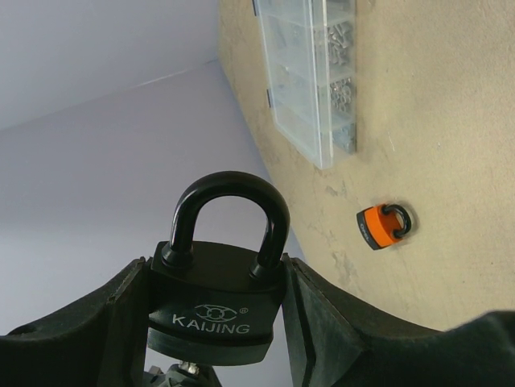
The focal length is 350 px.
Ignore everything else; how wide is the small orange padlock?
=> 4.1 cm.
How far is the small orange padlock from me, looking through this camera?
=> 35.4 cm.
